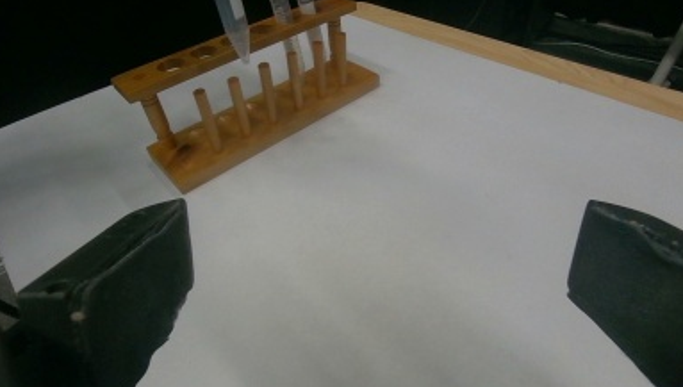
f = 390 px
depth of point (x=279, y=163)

34.9cm

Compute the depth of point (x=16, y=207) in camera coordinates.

32.5cm

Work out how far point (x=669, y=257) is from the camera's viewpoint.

6.7cm

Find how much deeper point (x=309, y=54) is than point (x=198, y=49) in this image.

17.3cm

